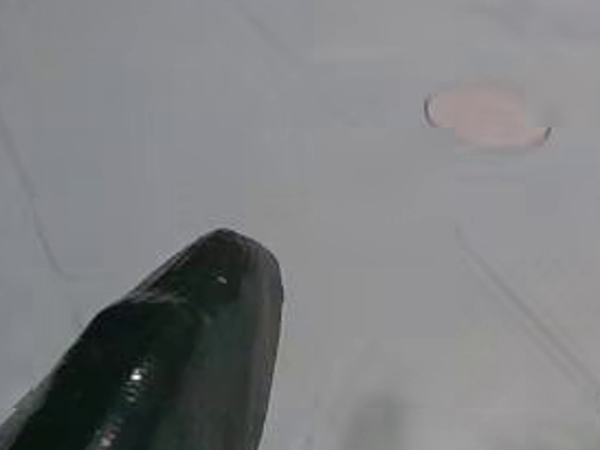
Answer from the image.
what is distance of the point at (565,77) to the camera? Seen from the camera, the point at (565,77) lies at a depth of 356 mm.
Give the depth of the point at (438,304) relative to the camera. The picture puts the point at (438,304) at a depth of 241 mm.
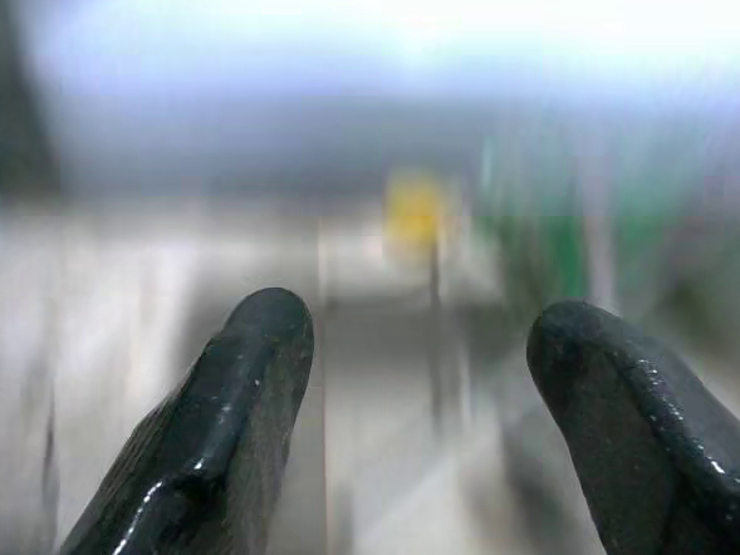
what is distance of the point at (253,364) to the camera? Seen from the camera, the point at (253,364) lies at a depth of 71 mm.
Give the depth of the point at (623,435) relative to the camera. The picture puts the point at (623,435) at a depth of 70 mm.
